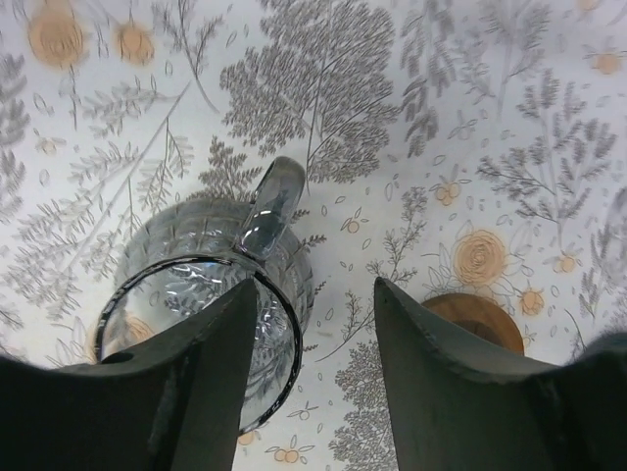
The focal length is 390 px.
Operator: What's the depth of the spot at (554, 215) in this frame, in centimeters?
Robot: 26.8 centimeters
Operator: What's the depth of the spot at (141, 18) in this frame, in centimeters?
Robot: 20.7 centimeters
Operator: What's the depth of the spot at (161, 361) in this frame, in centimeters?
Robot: 7.1 centimeters
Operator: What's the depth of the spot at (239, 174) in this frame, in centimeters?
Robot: 22.8 centimeters
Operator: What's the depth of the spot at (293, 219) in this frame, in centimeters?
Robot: 23.8 centimeters
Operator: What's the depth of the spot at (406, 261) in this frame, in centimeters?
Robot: 25.4 centimeters
